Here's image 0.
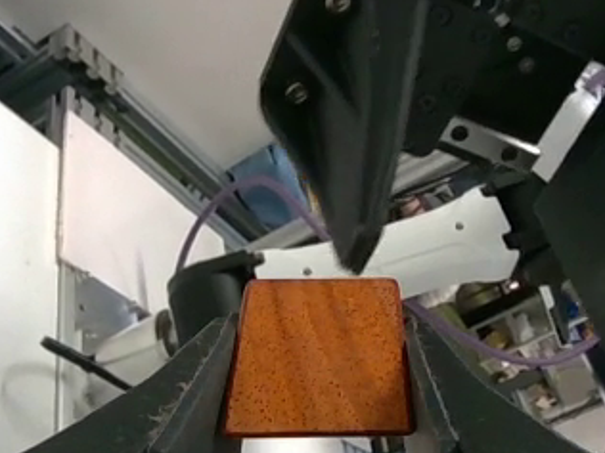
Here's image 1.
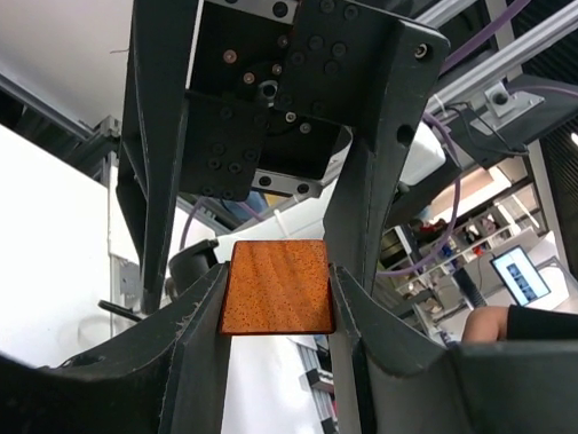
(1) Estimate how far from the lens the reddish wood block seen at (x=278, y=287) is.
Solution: about 12.5 centimeters
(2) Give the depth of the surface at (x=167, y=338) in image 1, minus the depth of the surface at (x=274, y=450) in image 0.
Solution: -73.6 centimeters
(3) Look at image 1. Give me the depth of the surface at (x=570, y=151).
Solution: about 453.4 centimeters
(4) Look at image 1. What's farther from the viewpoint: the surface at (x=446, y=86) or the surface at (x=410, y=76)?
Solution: the surface at (x=446, y=86)
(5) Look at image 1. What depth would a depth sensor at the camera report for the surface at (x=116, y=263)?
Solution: about 65.5 centimeters
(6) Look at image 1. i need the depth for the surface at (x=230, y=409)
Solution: about 68.2 centimeters
